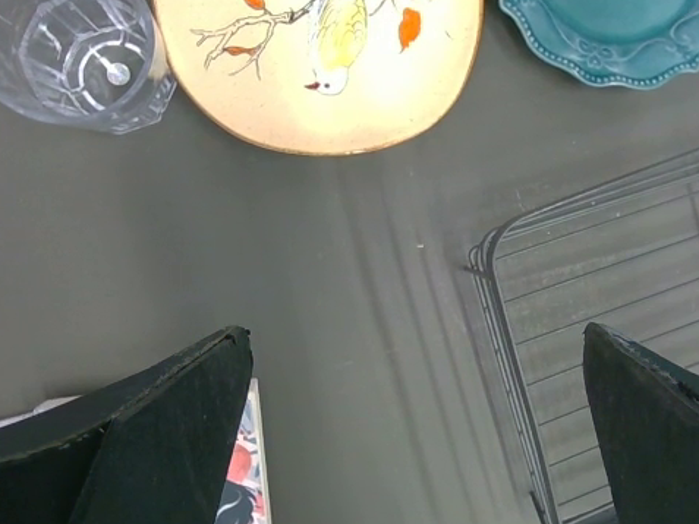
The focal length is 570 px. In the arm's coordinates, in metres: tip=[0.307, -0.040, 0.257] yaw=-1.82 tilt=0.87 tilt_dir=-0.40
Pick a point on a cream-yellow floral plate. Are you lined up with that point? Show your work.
Cream-yellow floral plate: pixel (323, 31)
Going straight down, the gripper lands at: (355, 290)
Error right in the image ≈ -0.021 m
Error up in the image ≈ 0.167 m
Image right, in the arm's axes = (cos(yaw), sin(yaw)) = (cos(-1.82), sin(-1.82)) = (-0.247, -0.969)
Image up, in the arm's axes = (-sin(yaw), cos(yaw)) = (0.969, -0.247)
Move = error right * image right + error up * image up = -0.021 * (-0.247, -0.969) + 0.167 * (0.969, -0.247) = (0.167, -0.021) m
New position = tip + move = (0.307, -0.040) + (0.167, -0.021) = (0.474, -0.061) m
Distance to move = sqrt(0.167^2 + (-0.021)^2) = 0.168 m
Lined up (within 0.02 m)? 0.168 >= 0.02, so no
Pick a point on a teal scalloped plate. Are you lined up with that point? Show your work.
Teal scalloped plate: pixel (626, 0)
Going straight down, the gripper lands at: (355, 290)
Error right in the image ≈ 0.189 m
Error up in the image ≈ 0.202 m
Image right, in the arm's axes = (cos(yaw), sin(yaw)) = (cos(-1.82), sin(-1.82)) = (-0.247, -0.969)
Image up, in the arm's axes = (-sin(yaw), cos(yaw)) = (0.969, -0.247)
Move = error right * image right + error up * image up = 0.189 * (-0.247, -0.969) + 0.202 * (0.969, -0.247) = (0.149, -0.233) m
New position = tip + move = (0.307, -0.040) + (0.149, -0.233) = (0.456, -0.273) m
Distance to move = sqrt(0.149^2 + (-0.233)^2) = 0.277 m
Lined up (within 0.02 m)? 0.277 >= 0.02, so no
